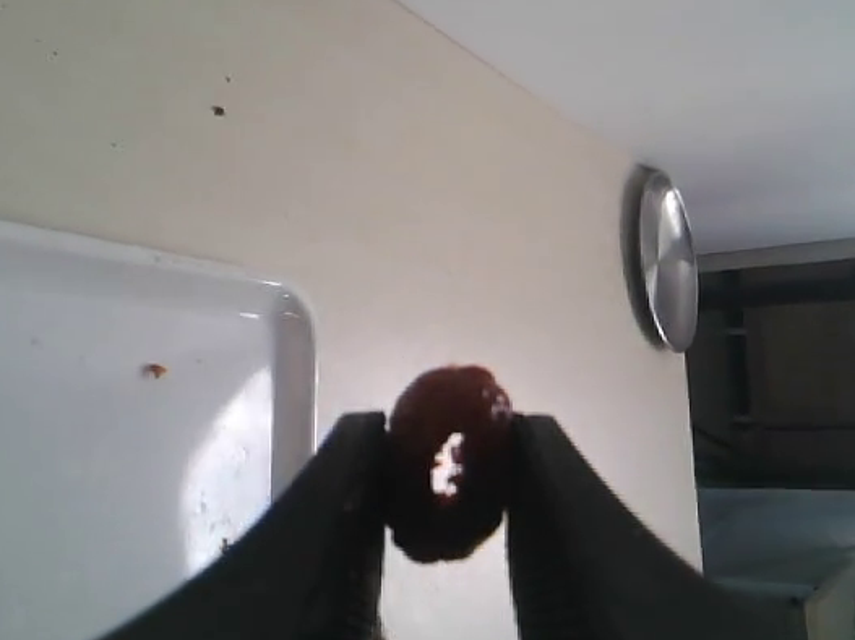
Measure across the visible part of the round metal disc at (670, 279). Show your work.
Physical span: about 20.0 cm
Endpoints: (651, 172), (683, 351)
Apparent span = sqrt((683 - 651)^2 + (351 - 172)^2) = 182 px
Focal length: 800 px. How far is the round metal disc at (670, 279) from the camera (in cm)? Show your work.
Distance from the camera = focal length * physical span / apparent span = 800 * 20.0 / 182 = 87.9 cm
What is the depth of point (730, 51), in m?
0.564
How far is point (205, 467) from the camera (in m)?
0.320
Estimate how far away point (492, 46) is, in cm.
54.7
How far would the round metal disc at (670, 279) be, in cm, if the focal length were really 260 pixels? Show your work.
Distance from the camera = focal length * physical span / apparent span = 260 * 20.0 / 182 = 28.6 cm
